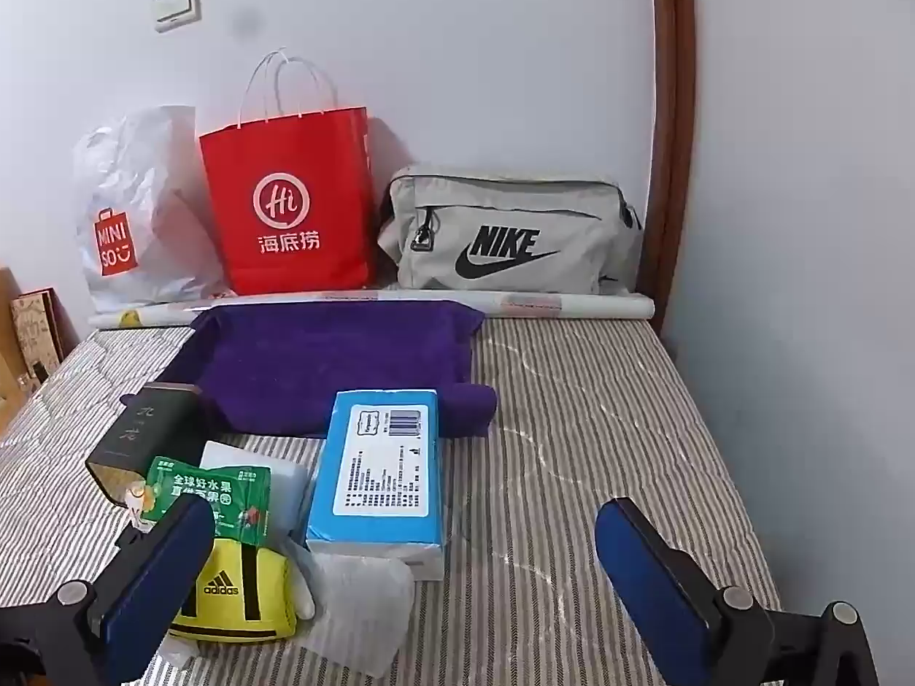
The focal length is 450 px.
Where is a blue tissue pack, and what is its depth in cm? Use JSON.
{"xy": [378, 484], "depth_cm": 30.7}
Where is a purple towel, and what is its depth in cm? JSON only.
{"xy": [272, 365], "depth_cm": 53.1}
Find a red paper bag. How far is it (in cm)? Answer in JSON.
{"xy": [288, 181], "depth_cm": 57.7}
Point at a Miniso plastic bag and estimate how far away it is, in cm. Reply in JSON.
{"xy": [142, 223], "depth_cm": 55.4}
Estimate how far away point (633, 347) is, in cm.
53.5
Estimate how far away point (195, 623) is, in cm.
24.8
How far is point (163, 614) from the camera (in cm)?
7.3
